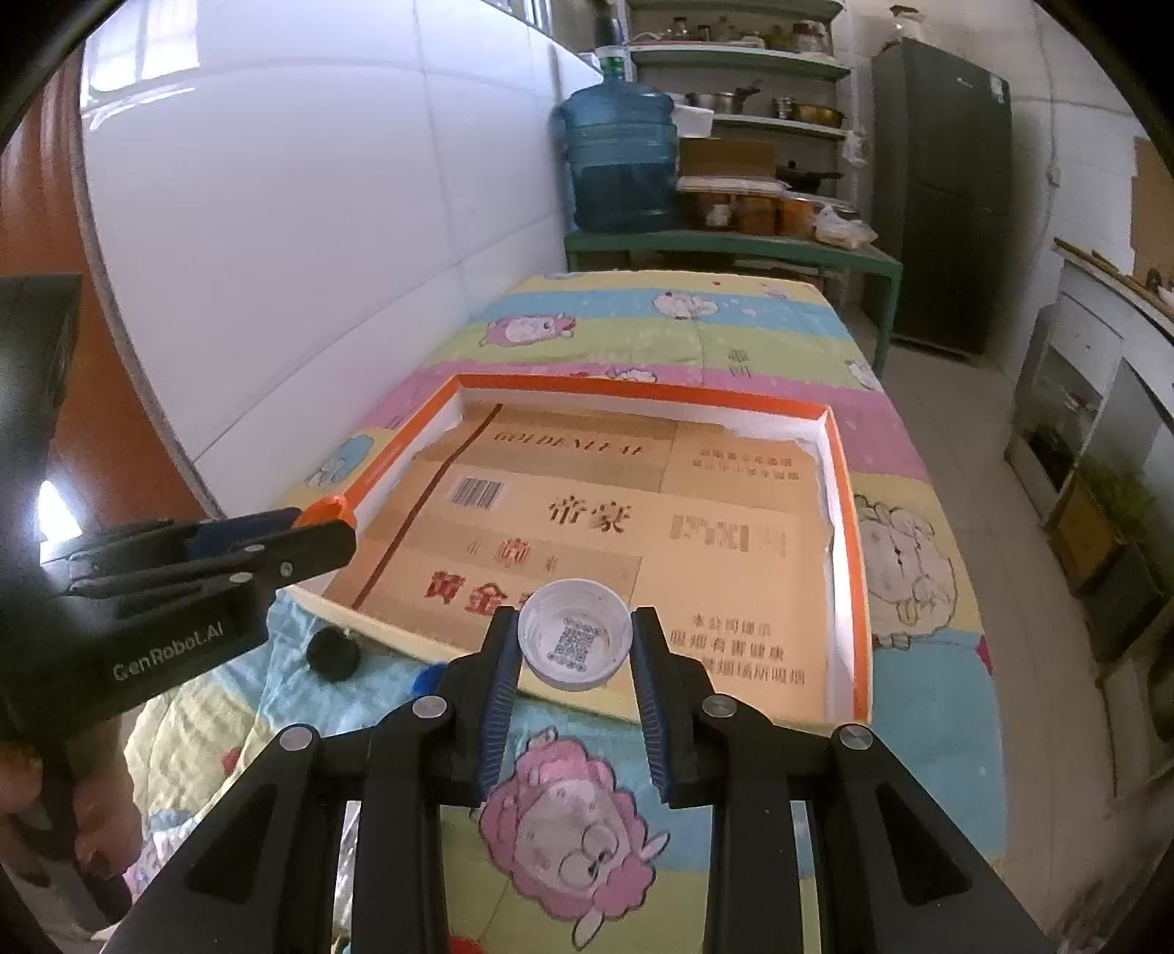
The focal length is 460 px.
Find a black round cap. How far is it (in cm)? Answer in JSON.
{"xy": [334, 652], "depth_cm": 20.5}
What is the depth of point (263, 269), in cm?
27.2
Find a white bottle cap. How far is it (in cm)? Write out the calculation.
Position in the image: (574, 643)
Edges: (574, 578), (574, 692)
Apparent size = 692 - 578 = 114 px
True size ≈ 3.1 cm
Distance = focal length * true size / apparent size = 460 * 3.1 / 114 = 12.5 cm
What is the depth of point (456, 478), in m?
0.309
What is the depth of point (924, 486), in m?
0.263
